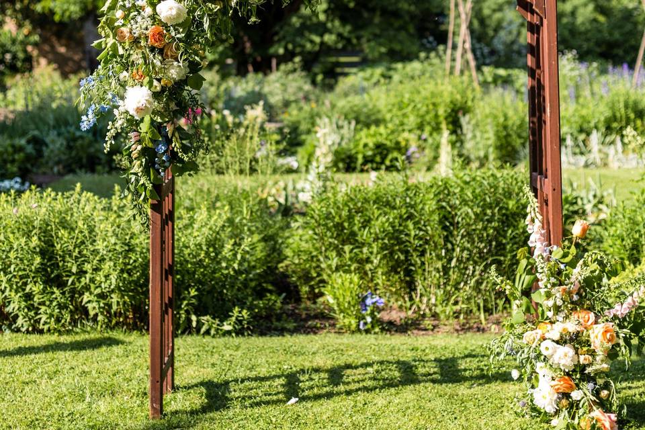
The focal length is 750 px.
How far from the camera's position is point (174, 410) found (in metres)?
3.59

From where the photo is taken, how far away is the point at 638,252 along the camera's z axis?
5.30m

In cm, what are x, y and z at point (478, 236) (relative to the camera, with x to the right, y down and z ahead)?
(109, 15, 529)

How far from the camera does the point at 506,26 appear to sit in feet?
62.7

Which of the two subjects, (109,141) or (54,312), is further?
(54,312)

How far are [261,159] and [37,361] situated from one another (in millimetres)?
2967

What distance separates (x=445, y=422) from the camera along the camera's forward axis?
11.3 feet

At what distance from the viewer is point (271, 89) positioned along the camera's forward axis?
492 inches

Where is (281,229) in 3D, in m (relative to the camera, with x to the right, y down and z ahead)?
(-0.33, 0.11, 5.96)

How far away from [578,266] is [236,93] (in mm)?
9471

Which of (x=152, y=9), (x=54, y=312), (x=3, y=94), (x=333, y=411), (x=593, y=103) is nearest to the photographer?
(x=152, y=9)

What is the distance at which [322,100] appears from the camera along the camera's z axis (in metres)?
11.8

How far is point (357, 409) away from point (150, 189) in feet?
4.71

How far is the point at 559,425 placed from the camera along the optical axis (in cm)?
309

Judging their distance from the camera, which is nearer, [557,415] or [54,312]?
[557,415]

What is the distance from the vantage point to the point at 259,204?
240 inches

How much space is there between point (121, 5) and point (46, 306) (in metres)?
2.44

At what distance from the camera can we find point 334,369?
4.15 m

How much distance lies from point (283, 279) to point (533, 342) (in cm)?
305

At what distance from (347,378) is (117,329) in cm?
166

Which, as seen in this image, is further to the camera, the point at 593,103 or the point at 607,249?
the point at 593,103

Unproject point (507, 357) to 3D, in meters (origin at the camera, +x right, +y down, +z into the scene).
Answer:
(1.10, 0.85, 4.47)

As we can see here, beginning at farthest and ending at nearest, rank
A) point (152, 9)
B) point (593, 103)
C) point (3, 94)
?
point (3, 94), point (593, 103), point (152, 9)
